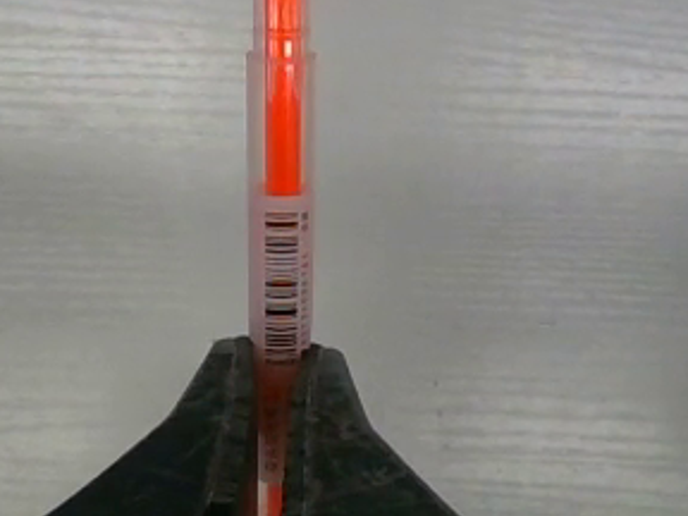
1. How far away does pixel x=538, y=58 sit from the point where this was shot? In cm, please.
24.7
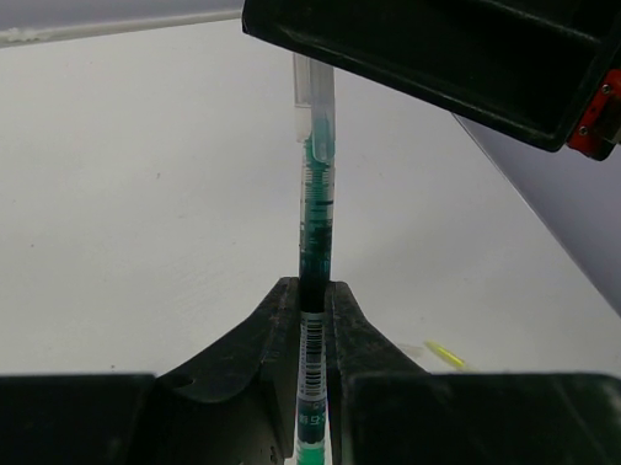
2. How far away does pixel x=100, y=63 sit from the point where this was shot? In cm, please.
52.9
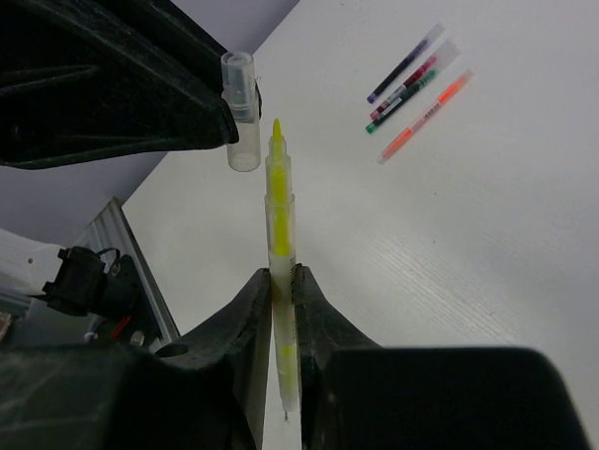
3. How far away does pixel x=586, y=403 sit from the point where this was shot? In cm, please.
28.5
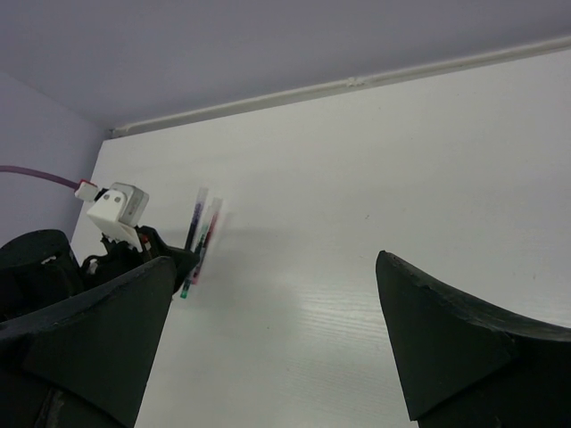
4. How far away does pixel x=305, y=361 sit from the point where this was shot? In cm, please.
41.3
